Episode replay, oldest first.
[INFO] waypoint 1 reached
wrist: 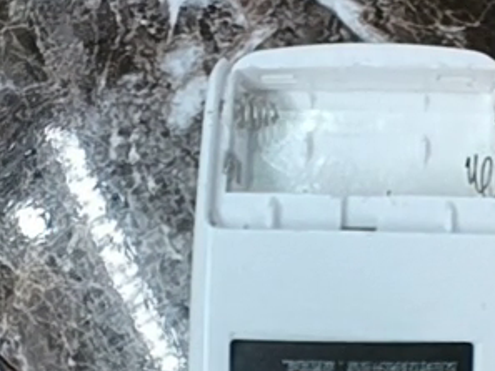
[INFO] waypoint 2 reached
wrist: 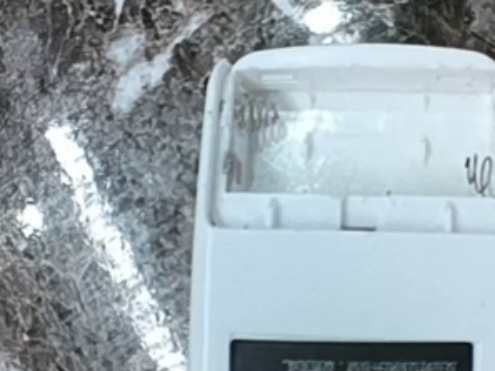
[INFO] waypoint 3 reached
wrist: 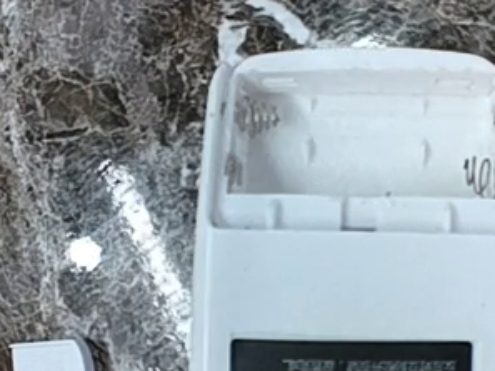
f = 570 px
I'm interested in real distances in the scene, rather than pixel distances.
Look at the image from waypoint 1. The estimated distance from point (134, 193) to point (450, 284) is 66 mm.
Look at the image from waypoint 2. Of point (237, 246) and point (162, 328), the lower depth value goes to point (237, 246).
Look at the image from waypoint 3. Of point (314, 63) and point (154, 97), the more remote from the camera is point (154, 97).
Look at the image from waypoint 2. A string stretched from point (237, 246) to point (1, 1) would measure 98 mm.
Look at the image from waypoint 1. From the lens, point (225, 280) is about 89 mm away.
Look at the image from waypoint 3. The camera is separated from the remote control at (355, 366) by 82 mm.
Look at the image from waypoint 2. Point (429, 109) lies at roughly 94 mm from the camera.
